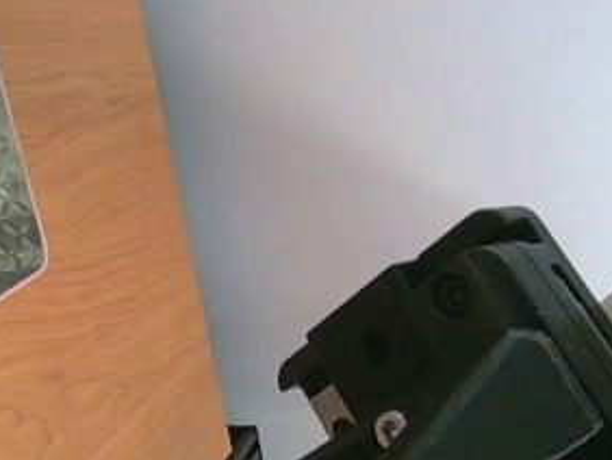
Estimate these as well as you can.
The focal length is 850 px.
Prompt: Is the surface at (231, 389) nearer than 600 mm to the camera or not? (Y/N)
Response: N

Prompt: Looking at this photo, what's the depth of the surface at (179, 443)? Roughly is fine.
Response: about 637 mm

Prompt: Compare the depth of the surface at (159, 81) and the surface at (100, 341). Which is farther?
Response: the surface at (159, 81)

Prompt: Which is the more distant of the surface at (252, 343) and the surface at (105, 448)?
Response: the surface at (252, 343)

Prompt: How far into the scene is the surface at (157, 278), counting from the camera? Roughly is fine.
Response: about 648 mm

